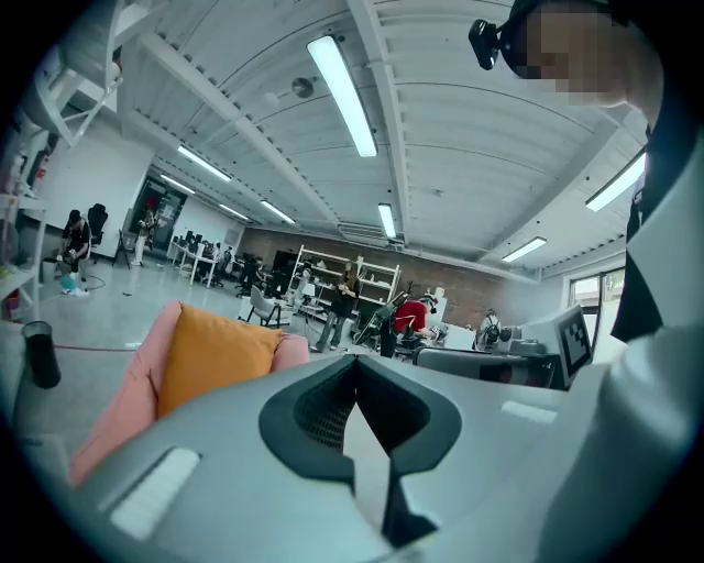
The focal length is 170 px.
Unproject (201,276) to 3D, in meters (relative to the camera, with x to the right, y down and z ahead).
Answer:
(-4.033, 0.006, 3.525)

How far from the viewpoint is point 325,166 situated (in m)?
2.50

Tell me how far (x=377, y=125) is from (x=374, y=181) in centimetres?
110.3

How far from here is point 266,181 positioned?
3.22 meters

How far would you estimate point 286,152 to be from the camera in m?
2.27

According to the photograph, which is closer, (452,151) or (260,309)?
(452,151)

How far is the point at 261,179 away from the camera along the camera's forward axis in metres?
3.16

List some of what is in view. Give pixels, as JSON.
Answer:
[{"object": "chair", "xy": [116, 407]}, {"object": "cushion", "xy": [215, 357]}]

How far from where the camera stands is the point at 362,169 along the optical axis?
7.826 feet

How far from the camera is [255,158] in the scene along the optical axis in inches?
97.03

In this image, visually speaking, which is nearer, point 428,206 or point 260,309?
point 260,309

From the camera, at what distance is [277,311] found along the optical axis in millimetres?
2265

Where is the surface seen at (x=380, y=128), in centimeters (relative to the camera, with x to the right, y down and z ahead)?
(31.0, -172.7, 154.0)

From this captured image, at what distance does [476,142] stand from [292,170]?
287.2 cm

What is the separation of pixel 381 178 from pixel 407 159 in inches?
24.13

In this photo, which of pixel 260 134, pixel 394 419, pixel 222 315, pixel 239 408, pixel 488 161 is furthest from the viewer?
pixel 222 315

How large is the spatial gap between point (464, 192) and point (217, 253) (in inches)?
216.05

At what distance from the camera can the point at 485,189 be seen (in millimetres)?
1870
